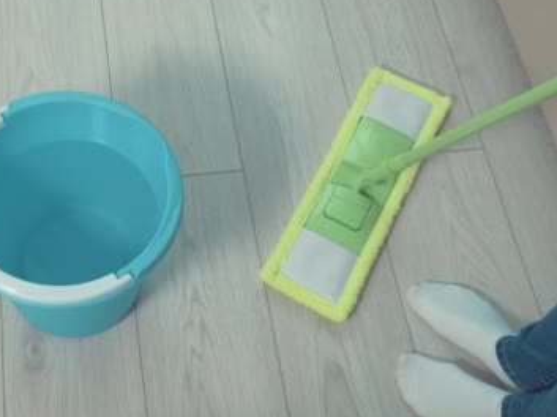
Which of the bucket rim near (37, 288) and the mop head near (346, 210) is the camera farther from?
mop head

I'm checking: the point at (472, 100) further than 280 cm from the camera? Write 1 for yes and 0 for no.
0

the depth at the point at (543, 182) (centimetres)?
161.3

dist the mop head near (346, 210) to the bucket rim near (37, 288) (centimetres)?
54.4

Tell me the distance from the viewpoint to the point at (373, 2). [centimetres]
173.8

